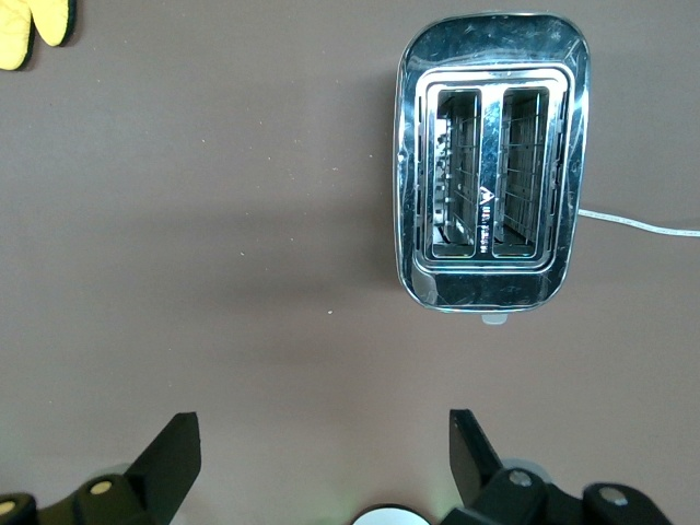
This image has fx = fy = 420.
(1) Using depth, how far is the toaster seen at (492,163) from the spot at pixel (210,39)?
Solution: 38.3 centimetres.
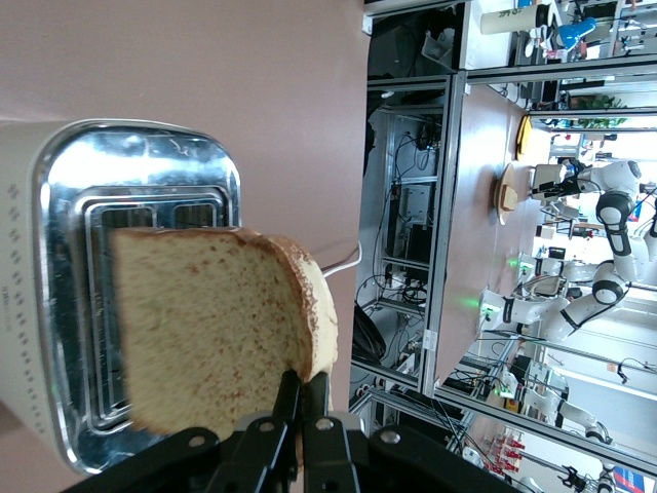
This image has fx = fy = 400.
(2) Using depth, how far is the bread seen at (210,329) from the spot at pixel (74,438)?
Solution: 15.7 centimetres.
